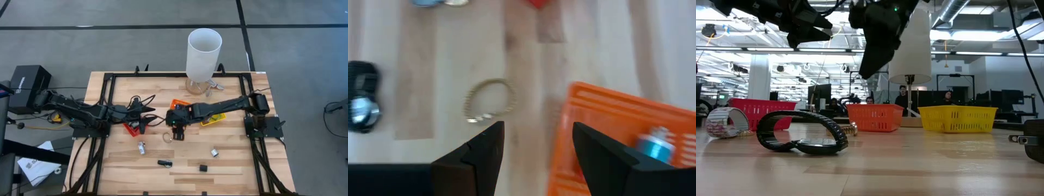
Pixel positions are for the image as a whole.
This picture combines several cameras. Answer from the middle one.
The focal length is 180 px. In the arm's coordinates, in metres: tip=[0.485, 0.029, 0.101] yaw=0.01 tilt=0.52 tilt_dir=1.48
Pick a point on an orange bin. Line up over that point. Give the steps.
Orange bin: pixel (625, 136)
Spot straight below the gripper: (526, 128)
Error right in the image ≈ 0.124 m
Error up in the image ≈ -0.010 m
Image right, in the arm's axes = (cos(yaw), sin(yaw)) = (cos(0.01), sin(0.01)) = (1.000, 0.010)
Image up, in the arm's axes = (-sin(yaw), cos(yaw)) = (-0.010, 1.000)
Move = error right * image right + error up * image up = 0.124 * (1.000, 0.010) + (-0.010) * (-0.010, 1.000) = (0.124, -0.009) m
New position = tip + move = (0.485, 0.029) + (0.124, -0.009) = (0.609, 0.020) m
Length of the move = sqrt(0.124^2 + (-0.009)^2) = 0.124 m
Already lined up (within 0.02 m)? 0.124 >= 0.02, so no
